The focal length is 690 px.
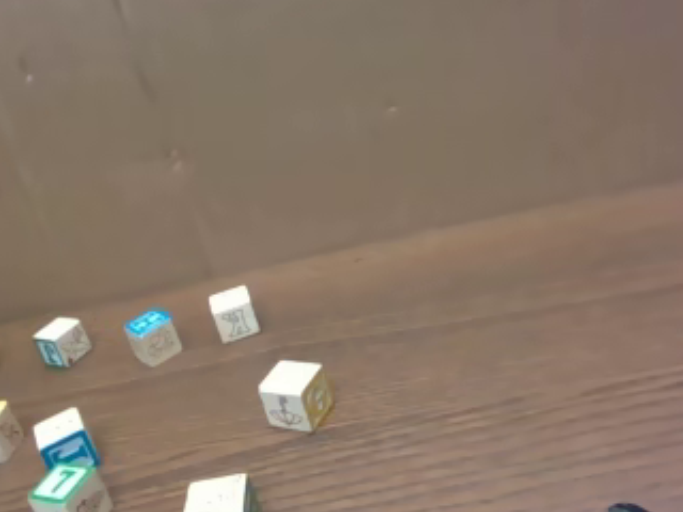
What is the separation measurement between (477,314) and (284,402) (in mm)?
156

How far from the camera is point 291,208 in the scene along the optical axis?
627mm

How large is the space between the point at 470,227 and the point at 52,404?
375mm

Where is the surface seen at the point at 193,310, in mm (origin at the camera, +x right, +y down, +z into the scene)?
(-130, 48, 593)

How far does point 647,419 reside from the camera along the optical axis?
359 millimetres

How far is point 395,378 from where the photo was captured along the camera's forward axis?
17.21 inches

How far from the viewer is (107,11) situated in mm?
557

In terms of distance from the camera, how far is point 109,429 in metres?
0.453

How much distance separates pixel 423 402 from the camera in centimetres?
40.9

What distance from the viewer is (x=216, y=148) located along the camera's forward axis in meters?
0.604

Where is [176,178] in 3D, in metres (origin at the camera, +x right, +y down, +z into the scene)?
(-0.150, -0.070, 0.616)

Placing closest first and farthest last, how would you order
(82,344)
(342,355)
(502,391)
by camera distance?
(502,391) < (342,355) < (82,344)

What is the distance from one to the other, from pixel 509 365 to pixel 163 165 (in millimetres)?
352

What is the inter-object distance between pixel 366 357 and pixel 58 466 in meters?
0.206

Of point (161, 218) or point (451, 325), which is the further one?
point (161, 218)

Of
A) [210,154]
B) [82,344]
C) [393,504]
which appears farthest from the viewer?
[210,154]

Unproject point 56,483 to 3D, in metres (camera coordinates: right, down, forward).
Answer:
(-0.157, 0.125, 0.361)

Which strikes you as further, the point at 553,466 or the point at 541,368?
the point at 541,368

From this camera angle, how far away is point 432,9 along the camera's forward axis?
559mm

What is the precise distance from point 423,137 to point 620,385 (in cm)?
28.5

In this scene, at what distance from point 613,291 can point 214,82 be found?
34.7 centimetres

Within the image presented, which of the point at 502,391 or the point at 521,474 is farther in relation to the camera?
the point at 502,391

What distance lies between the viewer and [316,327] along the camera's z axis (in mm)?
520
